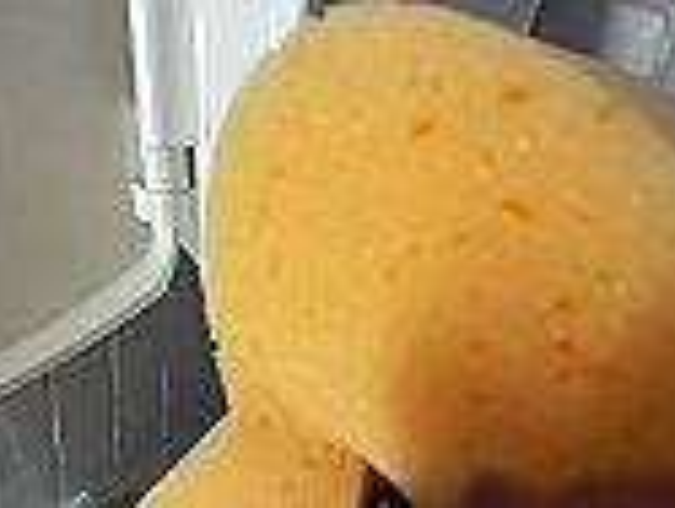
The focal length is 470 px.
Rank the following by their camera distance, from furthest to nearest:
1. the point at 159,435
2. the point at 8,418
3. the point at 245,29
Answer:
the point at 159,435
the point at 8,418
the point at 245,29

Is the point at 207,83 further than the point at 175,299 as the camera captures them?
No

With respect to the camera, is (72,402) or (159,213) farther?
(72,402)

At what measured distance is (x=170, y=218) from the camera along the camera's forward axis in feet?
0.787

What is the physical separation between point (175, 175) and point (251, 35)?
0.256 feet

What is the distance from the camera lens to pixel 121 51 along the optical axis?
21.6cm

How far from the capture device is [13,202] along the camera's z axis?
21.5cm

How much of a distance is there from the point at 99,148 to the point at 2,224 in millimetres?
55

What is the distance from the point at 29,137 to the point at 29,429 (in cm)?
51.8

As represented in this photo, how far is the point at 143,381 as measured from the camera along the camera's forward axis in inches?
27.19

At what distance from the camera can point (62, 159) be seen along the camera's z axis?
22.0 centimetres

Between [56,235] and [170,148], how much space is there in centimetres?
7.0

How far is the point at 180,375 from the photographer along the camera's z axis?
0.748m

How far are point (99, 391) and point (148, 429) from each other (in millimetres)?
148

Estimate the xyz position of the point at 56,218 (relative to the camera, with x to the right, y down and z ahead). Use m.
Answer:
(-0.135, -0.017, 0.227)

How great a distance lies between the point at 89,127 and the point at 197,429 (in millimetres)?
746

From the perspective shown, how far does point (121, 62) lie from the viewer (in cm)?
21.7

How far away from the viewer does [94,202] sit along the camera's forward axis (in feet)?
0.763

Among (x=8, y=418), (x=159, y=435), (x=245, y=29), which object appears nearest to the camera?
(x=245, y=29)

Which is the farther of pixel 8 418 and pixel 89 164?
pixel 8 418

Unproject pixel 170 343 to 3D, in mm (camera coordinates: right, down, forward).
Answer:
(-248, 132, 696)

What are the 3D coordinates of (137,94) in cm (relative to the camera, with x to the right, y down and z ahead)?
(-9.3, -7.4, 22.0)

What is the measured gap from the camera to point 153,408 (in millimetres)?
735
